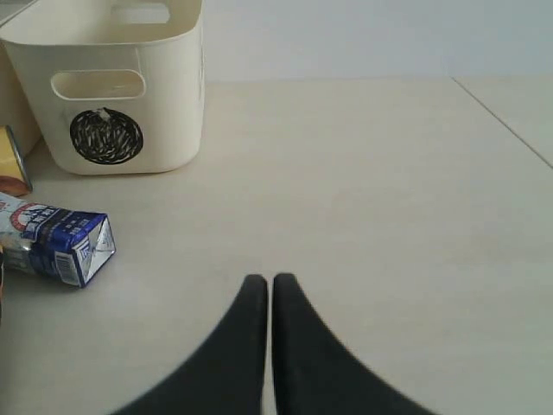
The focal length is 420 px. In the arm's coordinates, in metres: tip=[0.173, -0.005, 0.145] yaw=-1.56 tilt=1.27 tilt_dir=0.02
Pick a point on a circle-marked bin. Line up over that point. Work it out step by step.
Circle-marked bin: pixel (110, 69)
Where the gripper would land: below the image
Offset right in the image: about -0.144 m
Offset up in the image: about 0.291 m
Image right, in the arm's axes = (cos(yaw), sin(yaw)) = (cos(-1.56), sin(-1.56)) = (0.011, -1.000)
Image up, in the arm's axes = (-sin(yaw), cos(yaw)) = (1.000, 0.011)
Move = offset right * image right + offset up * image up = -0.144 * (0.011, -1.000) + 0.291 * (1.000, 0.011) = (0.289, 0.147) m
Target = tip + move = (0.173, -0.005) + (0.289, 0.147) = (0.462, 0.142) m
Distance to move = sqrt(0.289^2 + 0.147^2) = 0.324 m
Lined up before moving (within 0.02 m)? 0.324 >= 0.02, so no
